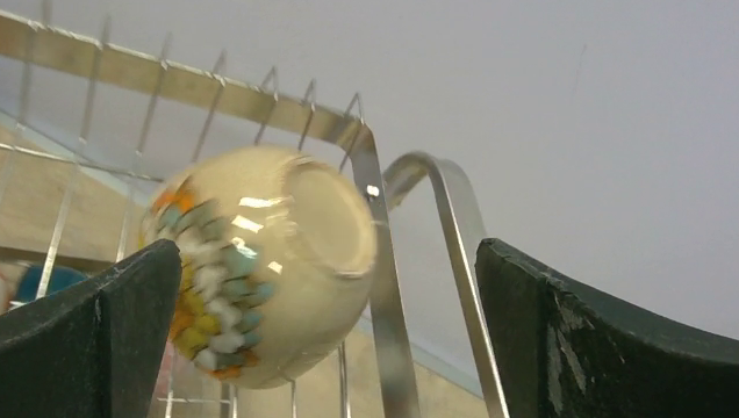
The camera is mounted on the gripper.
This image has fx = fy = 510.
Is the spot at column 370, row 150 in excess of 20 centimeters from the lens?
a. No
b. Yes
b
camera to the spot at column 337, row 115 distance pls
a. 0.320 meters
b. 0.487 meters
a
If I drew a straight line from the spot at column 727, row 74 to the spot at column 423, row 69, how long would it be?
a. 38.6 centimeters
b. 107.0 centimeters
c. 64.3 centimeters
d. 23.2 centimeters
d
